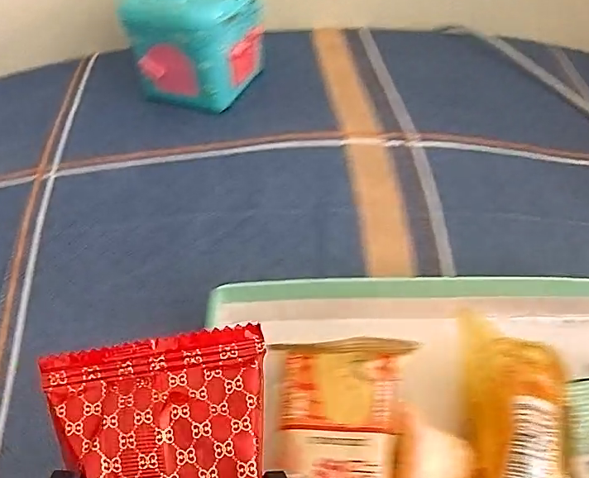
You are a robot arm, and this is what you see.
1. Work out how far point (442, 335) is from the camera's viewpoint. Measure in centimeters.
24.6 cm
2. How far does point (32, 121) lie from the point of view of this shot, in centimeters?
35.4 cm
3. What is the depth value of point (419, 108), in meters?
0.352 m
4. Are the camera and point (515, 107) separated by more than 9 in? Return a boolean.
True
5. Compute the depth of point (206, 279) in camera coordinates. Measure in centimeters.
26.2 cm
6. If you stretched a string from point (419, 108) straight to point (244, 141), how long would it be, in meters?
0.128 m
